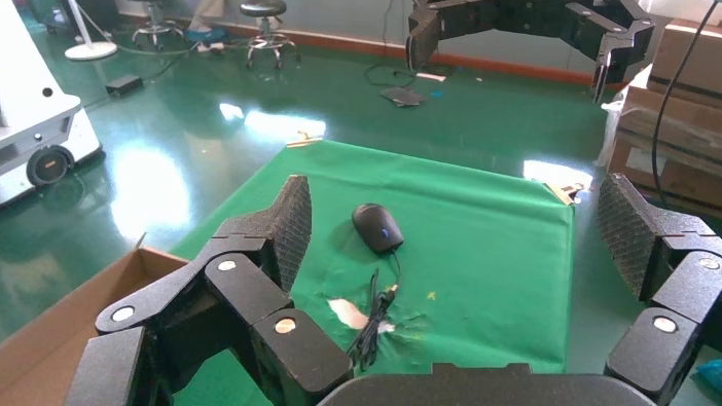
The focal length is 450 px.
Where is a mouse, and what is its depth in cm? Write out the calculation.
Location: (377, 227)
Opposite edges: (361, 205), (393, 252)
Size in pixels = √((393 - 361)² + (252 - 205)²) = 57 px
Actual size ≈ 9.4 cm
Depth = focal length · actual size / size in pixels = 450 · 9.4 / 57 = 74.2 cm
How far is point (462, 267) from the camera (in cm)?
67.6
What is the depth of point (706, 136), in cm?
171.9
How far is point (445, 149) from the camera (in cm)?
241.6
